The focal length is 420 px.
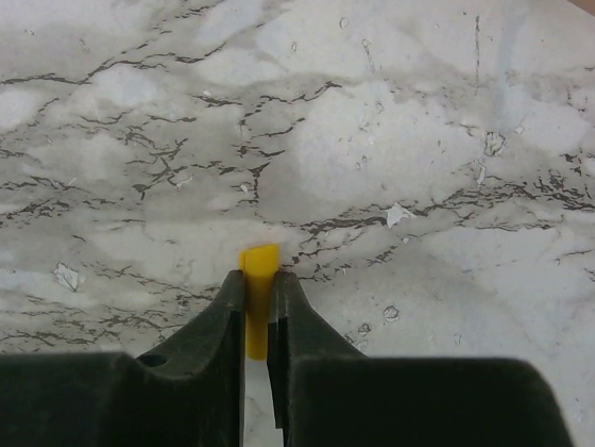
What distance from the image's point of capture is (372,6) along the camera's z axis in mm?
144

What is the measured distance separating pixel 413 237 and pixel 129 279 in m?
0.106

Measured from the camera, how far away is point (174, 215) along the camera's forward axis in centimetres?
14.9

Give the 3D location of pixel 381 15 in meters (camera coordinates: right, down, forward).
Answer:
(0.029, -0.071, 0.145)

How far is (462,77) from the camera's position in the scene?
0.149 meters

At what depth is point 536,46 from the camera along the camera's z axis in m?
0.149

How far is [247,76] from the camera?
0.144m

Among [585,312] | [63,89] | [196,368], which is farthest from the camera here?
[585,312]

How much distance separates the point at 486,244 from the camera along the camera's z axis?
158 millimetres

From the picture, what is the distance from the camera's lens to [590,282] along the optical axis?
164 millimetres

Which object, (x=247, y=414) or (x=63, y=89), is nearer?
(x=247, y=414)

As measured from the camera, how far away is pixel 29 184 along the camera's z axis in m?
0.144

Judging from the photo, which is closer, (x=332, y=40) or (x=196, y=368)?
(x=196, y=368)

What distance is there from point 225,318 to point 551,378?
143 millimetres

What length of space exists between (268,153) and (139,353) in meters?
0.089

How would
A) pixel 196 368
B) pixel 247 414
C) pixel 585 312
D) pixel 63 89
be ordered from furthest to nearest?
pixel 585 312, pixel 63 89, pixel 247 414, pixel 196 368

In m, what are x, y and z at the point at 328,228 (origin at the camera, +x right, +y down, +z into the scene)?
(0.011, 0.002, 0.154)

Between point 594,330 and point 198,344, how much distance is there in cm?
16.1

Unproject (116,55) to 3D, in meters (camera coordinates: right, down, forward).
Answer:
(-0.062, -0.057, 0.140)

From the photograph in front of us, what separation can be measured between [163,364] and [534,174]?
0.146 meters

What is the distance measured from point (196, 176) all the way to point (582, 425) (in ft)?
0.602

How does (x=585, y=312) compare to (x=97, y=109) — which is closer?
(x=97, y=109)

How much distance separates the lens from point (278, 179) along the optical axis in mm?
150
